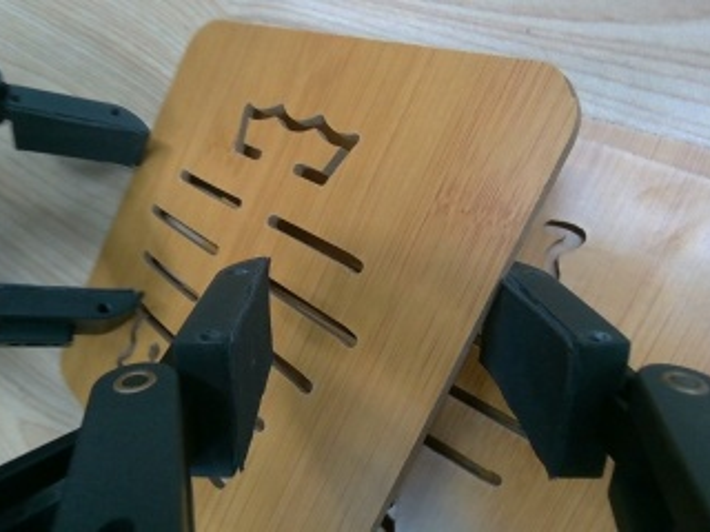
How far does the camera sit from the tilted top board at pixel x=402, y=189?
Approximately 4 inches.
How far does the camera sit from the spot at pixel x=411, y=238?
Approximately 4 inches.
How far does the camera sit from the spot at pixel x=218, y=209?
Approximately 6 inches.
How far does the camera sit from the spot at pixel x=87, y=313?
Approximately 5 inches.
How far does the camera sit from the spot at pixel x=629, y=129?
Approximately 5 inches.
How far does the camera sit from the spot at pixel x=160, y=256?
Approximately 6 inches.
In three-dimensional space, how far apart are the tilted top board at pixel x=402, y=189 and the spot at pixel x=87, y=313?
Looks like 4 inches.
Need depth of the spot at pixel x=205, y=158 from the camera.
Roughly 6 inches.
